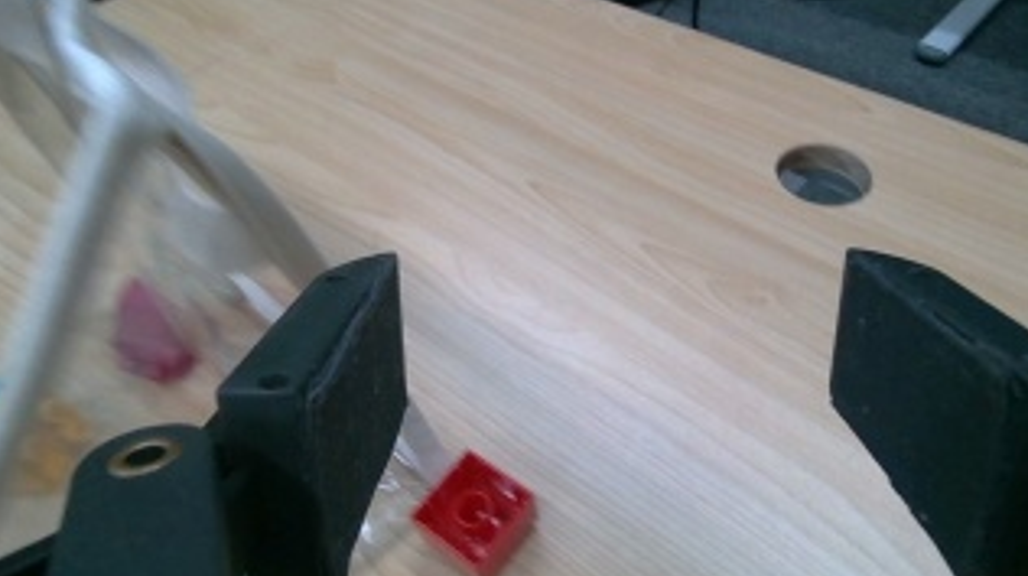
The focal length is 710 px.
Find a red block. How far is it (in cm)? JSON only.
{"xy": [473, 509], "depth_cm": 24.9}
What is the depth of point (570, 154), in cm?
40.0
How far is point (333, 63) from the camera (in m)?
0.48
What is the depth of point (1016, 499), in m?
0.07
